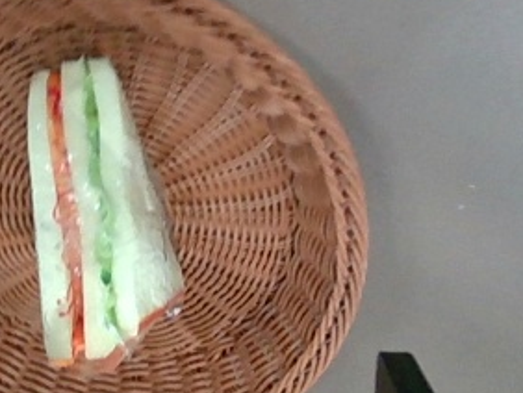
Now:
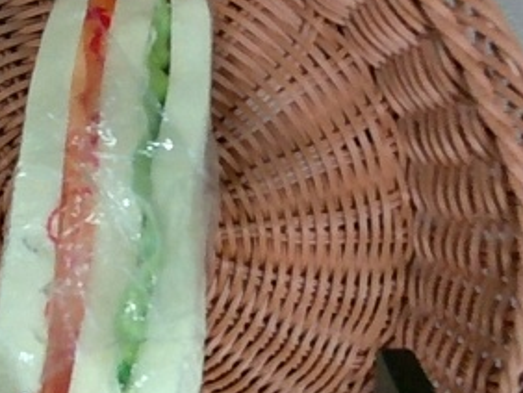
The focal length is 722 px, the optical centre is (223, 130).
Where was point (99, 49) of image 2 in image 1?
[57, 111]
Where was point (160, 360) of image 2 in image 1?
[122, 265]
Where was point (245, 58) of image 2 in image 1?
[150, 85]
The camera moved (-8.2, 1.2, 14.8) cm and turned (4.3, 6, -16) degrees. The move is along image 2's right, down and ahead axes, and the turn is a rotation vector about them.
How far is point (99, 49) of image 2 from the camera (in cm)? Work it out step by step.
Match in image 1: (57, 111)
Lens distortion: small
Without the rotation = (57, 111) rotated by (-4.3, -6, 16) degrees = (-19, 108)
Parallax in x = -19 - 99 = -118 px
Pixels from centre = -19 - 223 = -242 px
Depth = (focal length · move right - pixels from centre · move ahead) / parallax = (722 · (-8.2) - (-242) · 14.8) / (-118) = (-5920.4 - (-3581.6)) / (-118) = -2338.8 / (-118) = 19.8 cm
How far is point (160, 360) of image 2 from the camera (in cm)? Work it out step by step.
Match in image 1: (122, 265)
Lens distortion: small
Without the rotation = (122, 265) rotated by (-4.3, -6, 16) degrees = (0, 280)
Parallax in x = 0 - 160 = -160 px
Pixels from centre = 0 - 223 = -223 px
Depth = (focal length · move right - pixels from centre · move ahead) / parallax = (722 · (-8.2) - (-223) · 14.8) / (-160) = (-5920.4 - (-3300.4)) / (-160) = -2620 / (-160) = 16.4 cm
